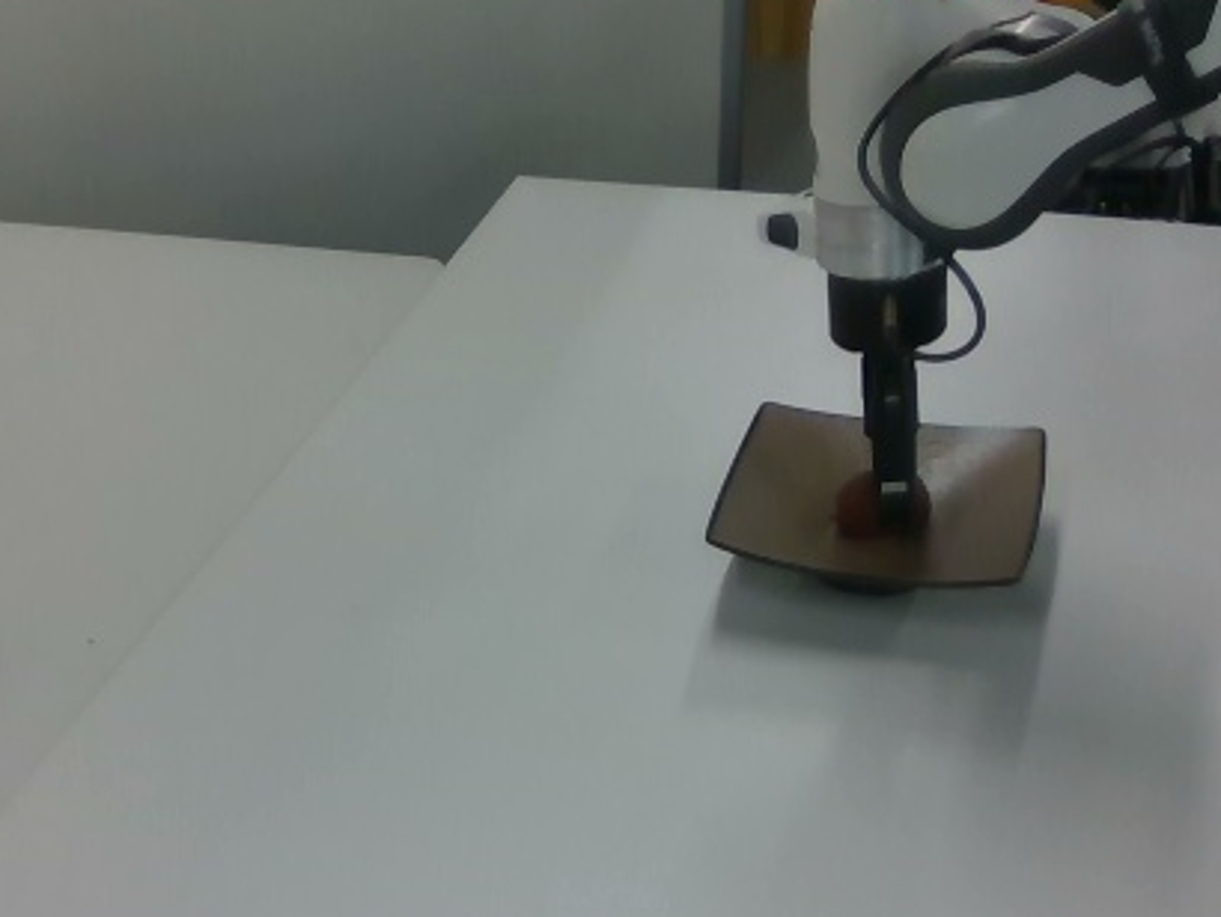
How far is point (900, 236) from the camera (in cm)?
112.0
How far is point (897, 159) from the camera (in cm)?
100.7
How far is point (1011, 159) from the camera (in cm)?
96.9
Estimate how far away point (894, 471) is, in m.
1.186
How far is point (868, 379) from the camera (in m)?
1.203
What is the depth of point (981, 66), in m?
0.987
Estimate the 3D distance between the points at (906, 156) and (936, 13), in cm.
11.6
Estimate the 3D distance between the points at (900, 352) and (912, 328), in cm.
1.7
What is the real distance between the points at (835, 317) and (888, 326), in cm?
4.0
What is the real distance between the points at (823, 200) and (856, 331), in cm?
8.9
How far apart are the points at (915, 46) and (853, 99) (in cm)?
4.5
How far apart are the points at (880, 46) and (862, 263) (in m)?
0.134
